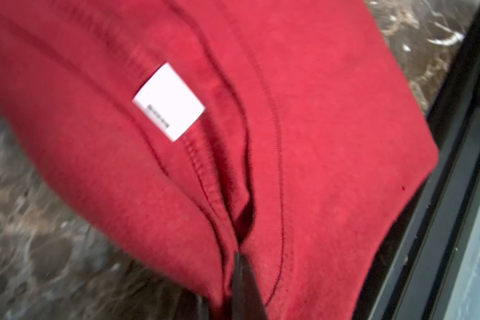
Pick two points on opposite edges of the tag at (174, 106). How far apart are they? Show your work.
True size: about 2.5 cm
Endpoints: (148, 80), (192, 124)
Size in pixels = sqrt((192 - 148)^2 + (124 - 80)^2) = 62 px
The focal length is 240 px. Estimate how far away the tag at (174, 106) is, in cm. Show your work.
Distance = focal length * true size / size in pixels = 240 * 2.5 / 62 = 9.7 cm
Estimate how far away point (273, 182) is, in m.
0.12
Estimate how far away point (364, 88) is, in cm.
15.5
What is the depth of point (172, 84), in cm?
10.2
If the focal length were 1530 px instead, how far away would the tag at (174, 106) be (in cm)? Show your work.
Distance = focal length * true size / size in pixels = 1530 * 2.5 / 62 = 61.7 cm
